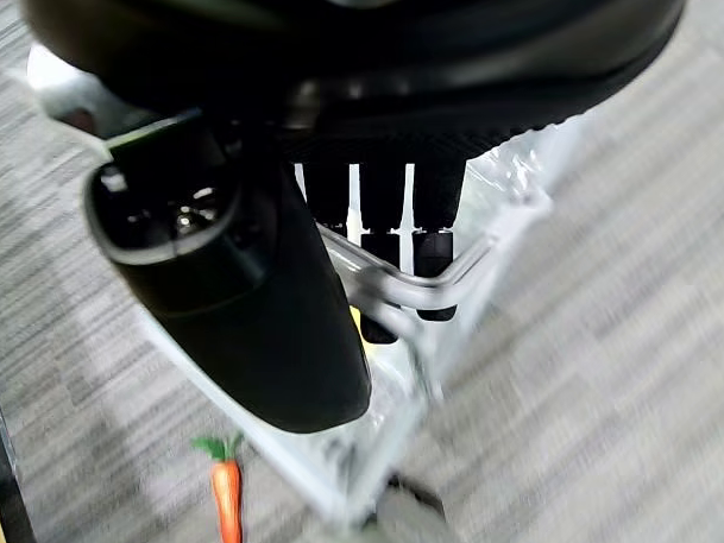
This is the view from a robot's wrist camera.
camera-to-point (113, 242) distance (inches) ... 2.0
Euclidean point (63, 373)–point (113, 242) (inches) ... 33.2
range delta point (60, 317) minus point (363, 253) (inches) ... 23.6
point (425, 455) depth estimate (inches) ... 21.5
Distance (point (60, 317), point (668, 384)) (inches) ... 42.7
nearer item, point (668, 384) vs point (5, 155) ... point (668, 384)
